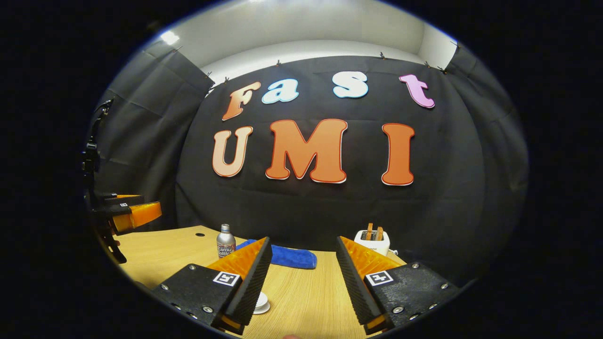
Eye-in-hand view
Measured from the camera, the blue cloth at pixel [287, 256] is 21.0 in away.
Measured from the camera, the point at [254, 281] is 2.9 in away.
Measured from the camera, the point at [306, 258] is 20.8 in away.
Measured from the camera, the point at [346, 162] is 23.5 in away.
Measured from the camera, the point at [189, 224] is 31.8 in away.
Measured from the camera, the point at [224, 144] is 32.2 in away.
